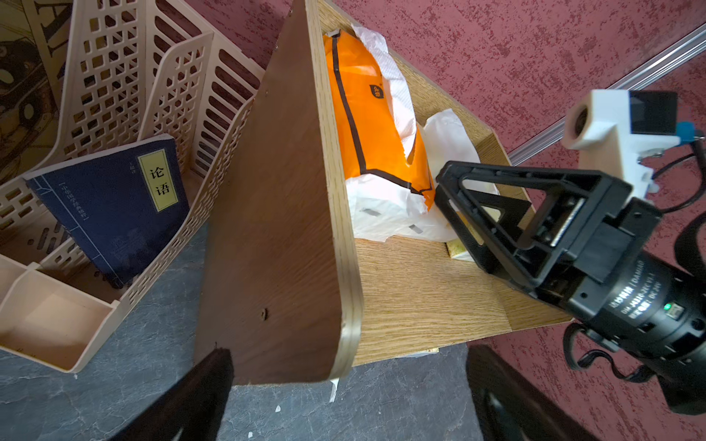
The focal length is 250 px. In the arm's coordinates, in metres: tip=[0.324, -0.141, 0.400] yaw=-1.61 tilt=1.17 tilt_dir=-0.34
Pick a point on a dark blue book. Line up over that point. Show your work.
Dark blue book: at (114, 195)
Spot straight below the gripper: (350, 358)
Offset right in the picture ~ -0.161 m
Offset up in the picture ~ 0.177 m
Picture right, in the arm's axes = (cos(yaw), sin(yaw)) = (cos(-1.61), sin(-1.61)) = (-0.039, -0.999)
Picture up, in the arm's axes = (-sin(yaw), cos(yaw)) = (0.999, -0.039)
Move = offset right * picture right + offset up * picture up = -0.161 * (-0.039, -0.999) + 0.177 * (0.999, -0.039) = (0.183, 0.154) m
Target = tip + move = (0.324, -0.141) + (0.183, 0.154) = (0.507, 0.013) m
Length of the move = sqrt(0.183**2 + 0.154**2) = 0.239 m
Lined up to begin with (within 0.02 m)? 0.239 >= 0.02, so no
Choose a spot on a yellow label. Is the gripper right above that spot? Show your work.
Yellow label: at (153, 161)
Spot straight below the gripper: (350, 358)
Offset right in the picture ~ -0.140 m
Offset up in the picture ~ 0.221 m
Picture right, in the arm's axes = (cos(yaw), sin(yaw)) = (cos(-1.61), sin(-1.61)) = (-0.039, -0.999)
Picture up, in the arm's axes = (-sin(yaw), cos(yaw)) = (0.999, -0.039)
Move = offset right * picture right + offset up * picture up = -0.140 * (-0.039, -0.999) + 0.221 * (0.999, -0.039) = (0.226, 0.131) m
Target = tip + move = (0.324, -0.141) + (0.226, 0.131) = (0.550, -0.010) m
Length of the move = sqrt(0.226**2 + 0.131**2) = 0.261 m
Lined up (within 0.02 m)? 0.261 >= 0.02, so no
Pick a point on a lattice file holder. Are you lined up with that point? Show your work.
Lattice file holder: at (158, 75)
Spot straight below the gripper: (350, 358)
Offset right in the picture ~ -0.150 m
Offset up in the picture ~ 0.249 m
Picture right, in the arm's axes = (cos(yaw), sin(yaw)) = (cos(-1.61), sin(-1.61)) = (-0.039, -0.999)
Picture up, in the arm's axes = (-sin(yaw), cos(yaw)) = (0.999, -0.039)
Move = offset right * picture right + offset up * picture up = -0.150 * (-0.039, -0.999) + 0.249 * (0.999, -0.039) = (0.255, 0.140) m
Target = tip + move = (0.324, -0.141) + (0.255, 0.140) = (0.579, -0.001) m
Length of the move = sqrt(0.255**2 + 0.140**2) = 0.291 m
Lined up (within 0.02 m)? 0.291 >= 0.02, so no
